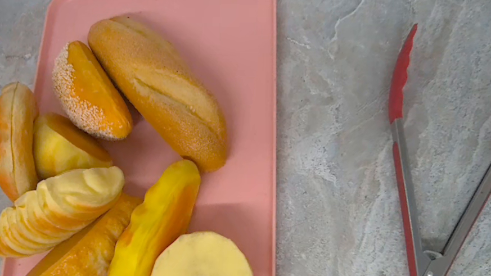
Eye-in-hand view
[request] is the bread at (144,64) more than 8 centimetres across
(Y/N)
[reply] N
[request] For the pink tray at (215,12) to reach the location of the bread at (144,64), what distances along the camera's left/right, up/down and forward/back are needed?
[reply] left by 6.6 centimetres, down by 7.3 centimetres, back by 6.4 centimetres
